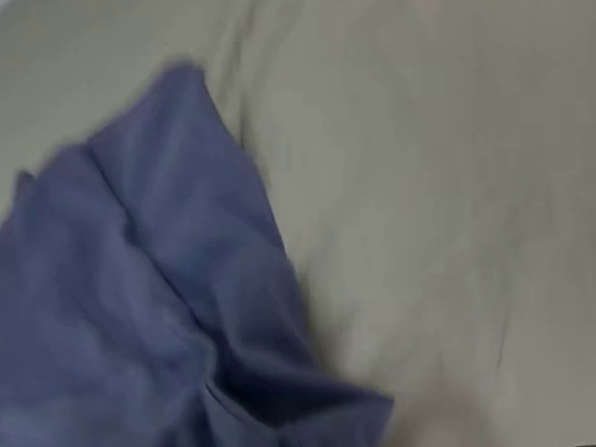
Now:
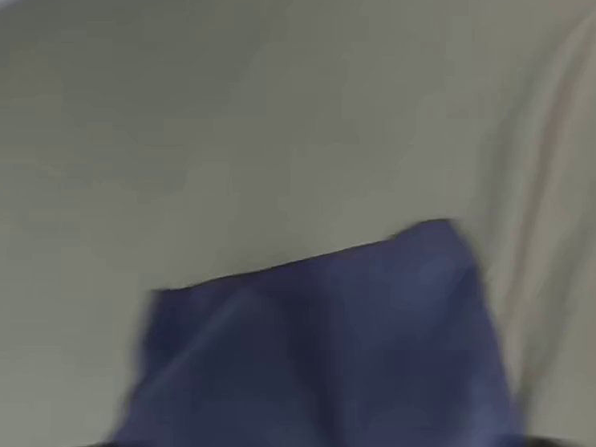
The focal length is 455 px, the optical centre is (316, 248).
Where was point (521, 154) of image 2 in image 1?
[244, 6]
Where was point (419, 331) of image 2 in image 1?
[169, 119]
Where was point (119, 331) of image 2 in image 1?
[1, 208]
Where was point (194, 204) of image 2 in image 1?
[42, 124]
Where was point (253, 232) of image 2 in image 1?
[75, 119]
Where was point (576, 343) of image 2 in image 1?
[274, 84]
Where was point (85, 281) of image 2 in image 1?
out of view
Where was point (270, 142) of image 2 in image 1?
[87, 71]
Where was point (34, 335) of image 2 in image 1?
out of view
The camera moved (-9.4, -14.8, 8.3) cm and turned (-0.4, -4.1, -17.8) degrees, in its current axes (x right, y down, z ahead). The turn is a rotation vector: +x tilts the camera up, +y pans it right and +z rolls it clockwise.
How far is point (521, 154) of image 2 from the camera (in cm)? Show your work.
Match in image 1: (244, 6)
Lens distortion: too large to triangulate
Depth ≈ 25.2 cm
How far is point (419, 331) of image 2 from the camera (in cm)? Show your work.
Match in image 1: (169, 119)
Lens distortion: too large to triangulate
Depth ≈ 20.5 cm
